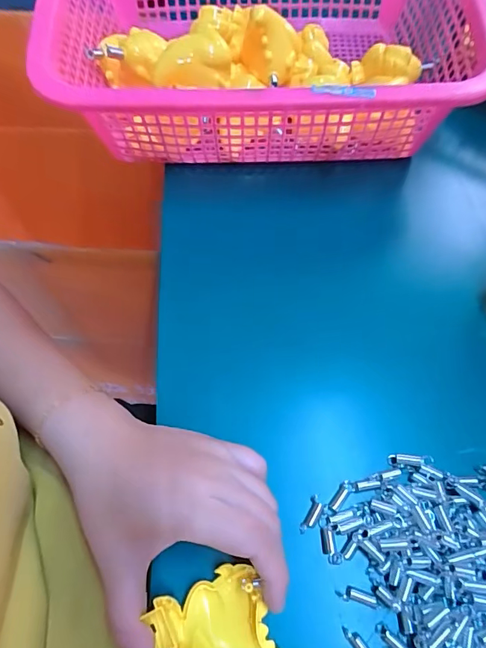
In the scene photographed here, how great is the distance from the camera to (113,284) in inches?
18.59

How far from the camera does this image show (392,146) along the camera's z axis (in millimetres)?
381

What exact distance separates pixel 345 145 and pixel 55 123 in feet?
1.96

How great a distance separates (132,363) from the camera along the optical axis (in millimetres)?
532

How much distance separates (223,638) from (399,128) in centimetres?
38.7

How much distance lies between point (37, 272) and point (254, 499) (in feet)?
1.17

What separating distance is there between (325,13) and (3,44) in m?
0.45

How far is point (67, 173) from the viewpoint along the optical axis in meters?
0.86

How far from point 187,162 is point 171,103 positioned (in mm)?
85

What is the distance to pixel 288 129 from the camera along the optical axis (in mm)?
349

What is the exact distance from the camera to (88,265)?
1.499 ft

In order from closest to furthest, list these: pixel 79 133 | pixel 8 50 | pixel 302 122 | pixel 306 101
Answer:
pixel 306 101
pixel 302 122
pixel 8 50
pixel 79 133

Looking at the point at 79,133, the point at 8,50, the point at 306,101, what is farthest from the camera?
the point at 79,133

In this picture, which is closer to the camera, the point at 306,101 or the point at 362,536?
the point at 362,536

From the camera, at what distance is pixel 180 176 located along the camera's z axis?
0.40 metres

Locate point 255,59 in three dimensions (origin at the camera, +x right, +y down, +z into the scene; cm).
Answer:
(1.1, -21.5, 37.5)

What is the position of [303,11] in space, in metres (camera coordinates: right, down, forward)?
(0.066, -0.329, 0.489)

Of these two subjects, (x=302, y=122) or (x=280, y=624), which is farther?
(x=302, y=122)

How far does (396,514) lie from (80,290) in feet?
1.28

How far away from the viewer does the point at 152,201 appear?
2.947 ft

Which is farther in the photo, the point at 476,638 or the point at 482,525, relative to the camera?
the point at 482,525

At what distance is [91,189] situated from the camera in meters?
0.89

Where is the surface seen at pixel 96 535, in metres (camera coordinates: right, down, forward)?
(-0.080, 0.116, 0.223)
